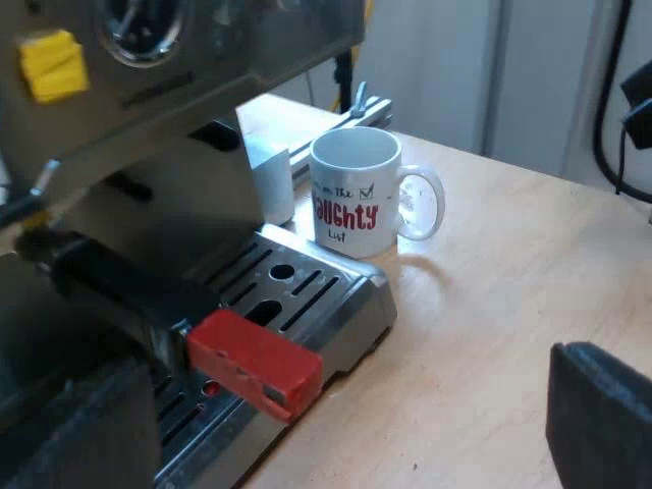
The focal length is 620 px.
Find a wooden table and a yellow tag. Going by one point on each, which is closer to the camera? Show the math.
Wooden table: at (489, 306), depth: about 50.9 cm
Yellow tag: at (51, 63), depth: about 20.7 cm
Depths: 20.7 < 50.9
Closer: yellow tag
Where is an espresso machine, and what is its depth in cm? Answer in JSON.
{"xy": [153, 112], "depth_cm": 25.5}
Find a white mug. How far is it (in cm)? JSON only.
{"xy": [357, 194], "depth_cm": 52.3}
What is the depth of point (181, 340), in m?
0.214
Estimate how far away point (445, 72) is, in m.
1.283
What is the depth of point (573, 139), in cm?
127.9
